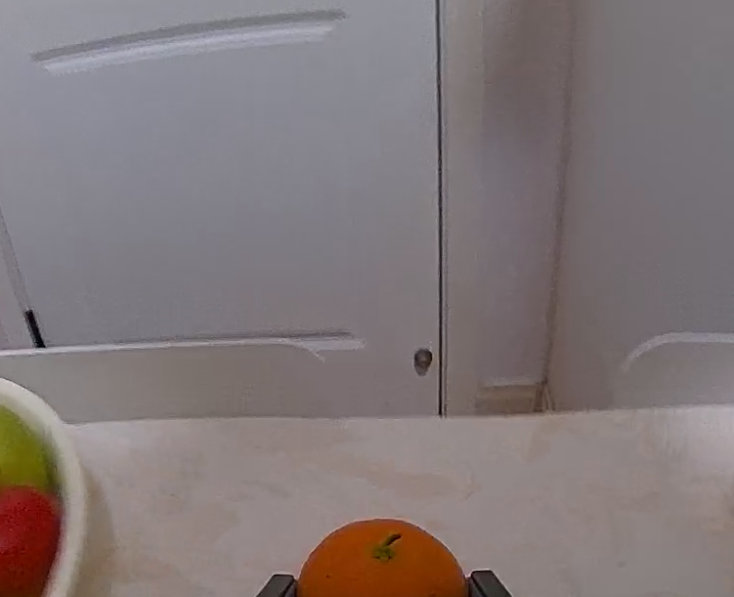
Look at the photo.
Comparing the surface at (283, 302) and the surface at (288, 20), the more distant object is the surface at (283, 302).
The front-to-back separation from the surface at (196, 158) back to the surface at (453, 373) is 199 millimeters.
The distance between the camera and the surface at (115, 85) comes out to 1067 millimeters.
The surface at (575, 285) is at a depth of 1082 millimeters.
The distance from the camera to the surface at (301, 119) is 1095 millimeters.
